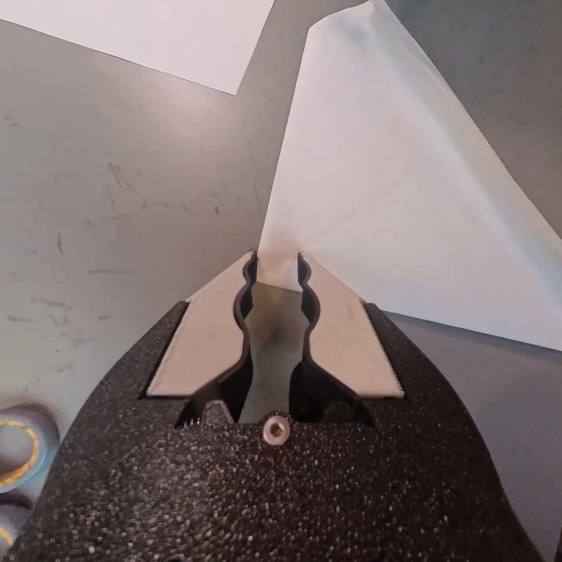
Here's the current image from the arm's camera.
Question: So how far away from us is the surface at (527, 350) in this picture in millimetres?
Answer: 149mm

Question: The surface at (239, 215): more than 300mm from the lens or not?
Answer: no

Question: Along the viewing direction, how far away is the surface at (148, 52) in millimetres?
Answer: 172mm

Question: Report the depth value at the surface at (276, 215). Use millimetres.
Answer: 159mm

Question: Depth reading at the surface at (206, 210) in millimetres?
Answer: 159mm

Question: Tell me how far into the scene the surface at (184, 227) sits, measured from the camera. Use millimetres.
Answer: 157mm

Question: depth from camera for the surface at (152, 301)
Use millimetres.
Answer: 151mm

